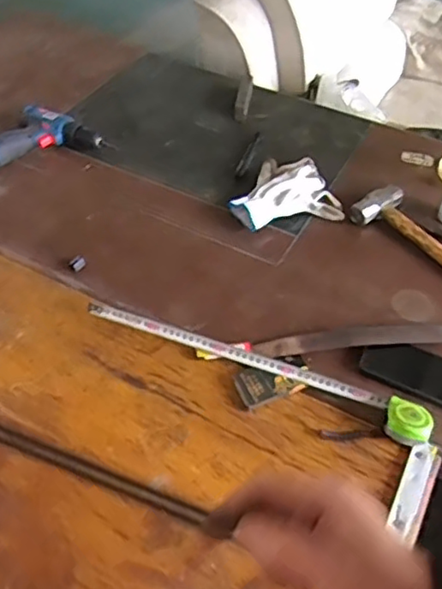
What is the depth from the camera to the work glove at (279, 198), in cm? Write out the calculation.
Opposite edges: (229, 210), (335, 197)
Real span parallel to the image plane ≈ 18.9 cm
Span in the image = √((335 − 229)² + (210 − 197)²) = 107 px
Focal length ≈ 630 px
Depth = focal length × real span / span in the image = 630 × 18.9 / 107 = 111.3 cm
